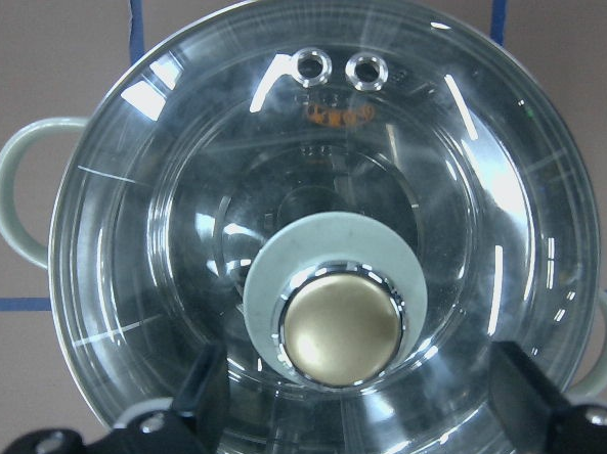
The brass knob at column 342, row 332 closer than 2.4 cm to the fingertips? yes
